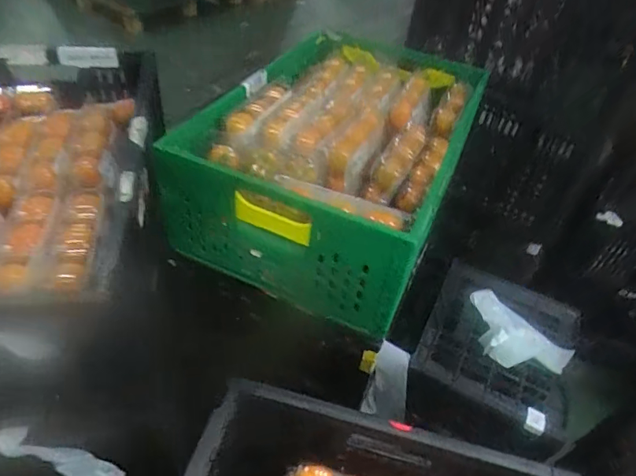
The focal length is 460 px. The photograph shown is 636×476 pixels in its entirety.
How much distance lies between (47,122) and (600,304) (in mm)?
1473

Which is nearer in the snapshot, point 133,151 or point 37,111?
point 133,151

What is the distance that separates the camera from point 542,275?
52.91 inches

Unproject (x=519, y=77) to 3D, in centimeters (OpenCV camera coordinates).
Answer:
(46.6, -37.3, 105.9)

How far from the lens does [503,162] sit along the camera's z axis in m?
1.22

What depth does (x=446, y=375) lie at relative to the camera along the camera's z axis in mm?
870

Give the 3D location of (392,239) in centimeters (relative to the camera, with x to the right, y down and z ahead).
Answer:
(9.3, 0.2, 57.3)

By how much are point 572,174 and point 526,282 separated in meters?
0.36

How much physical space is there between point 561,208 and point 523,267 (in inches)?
8.27

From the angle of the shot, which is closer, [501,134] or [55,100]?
[55,100]

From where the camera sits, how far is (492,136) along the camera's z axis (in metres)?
1.20

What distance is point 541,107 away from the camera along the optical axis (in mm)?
1100

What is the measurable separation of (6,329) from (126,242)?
0.765ft

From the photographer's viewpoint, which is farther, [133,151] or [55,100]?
[55,100]

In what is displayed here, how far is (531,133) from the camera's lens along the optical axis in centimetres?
114.8

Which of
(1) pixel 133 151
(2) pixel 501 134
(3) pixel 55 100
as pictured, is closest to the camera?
(1) pixel 133 151

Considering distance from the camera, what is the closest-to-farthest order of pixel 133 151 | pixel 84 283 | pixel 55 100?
pixel 84 283 < pixel 133 151 < pixel 55 100

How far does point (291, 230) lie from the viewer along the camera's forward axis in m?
0.66

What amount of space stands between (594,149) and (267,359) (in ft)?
3.02

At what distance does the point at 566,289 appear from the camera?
1.35 m

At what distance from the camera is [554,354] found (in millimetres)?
888

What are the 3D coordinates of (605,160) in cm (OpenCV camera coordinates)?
(69.8, -18.7, 111.1)

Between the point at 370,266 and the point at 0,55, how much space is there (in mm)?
910
